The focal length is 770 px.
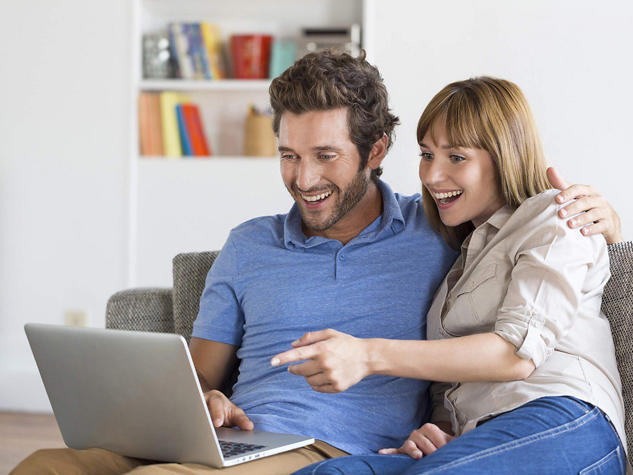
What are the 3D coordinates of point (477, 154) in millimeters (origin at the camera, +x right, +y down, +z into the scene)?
(323, -167, 1526)

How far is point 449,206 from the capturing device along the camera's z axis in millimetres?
1579

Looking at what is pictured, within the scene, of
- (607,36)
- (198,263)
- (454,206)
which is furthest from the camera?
(607,36)

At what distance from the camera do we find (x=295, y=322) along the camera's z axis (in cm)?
164

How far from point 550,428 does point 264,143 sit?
2.49 m

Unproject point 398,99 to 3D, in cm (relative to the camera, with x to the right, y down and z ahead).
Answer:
(35, -60, 330)

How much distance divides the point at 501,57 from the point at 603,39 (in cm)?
41

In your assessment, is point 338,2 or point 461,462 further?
point 338,2

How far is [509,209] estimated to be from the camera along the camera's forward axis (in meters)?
1.53

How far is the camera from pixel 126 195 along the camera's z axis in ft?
11.8

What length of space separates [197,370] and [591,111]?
2167 millimetres

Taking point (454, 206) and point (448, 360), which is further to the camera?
point (454, 206)

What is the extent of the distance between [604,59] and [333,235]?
1898 mm

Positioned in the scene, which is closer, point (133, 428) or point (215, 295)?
point (133, 428)

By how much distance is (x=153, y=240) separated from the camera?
3.59 m

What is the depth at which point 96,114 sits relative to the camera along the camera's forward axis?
11.9 feet

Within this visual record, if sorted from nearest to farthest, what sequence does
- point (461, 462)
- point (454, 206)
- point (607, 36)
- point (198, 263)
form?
point (461, 462)
point (454, 206)
point (198, 263)
point (607, 36)

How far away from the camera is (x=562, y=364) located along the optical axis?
1.35m

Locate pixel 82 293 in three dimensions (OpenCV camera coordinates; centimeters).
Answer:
(-112, 27, 367)

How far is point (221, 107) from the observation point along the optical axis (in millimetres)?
3735

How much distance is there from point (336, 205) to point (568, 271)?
60 centimetres

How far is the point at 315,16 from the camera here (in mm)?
3630

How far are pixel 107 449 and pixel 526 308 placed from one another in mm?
793
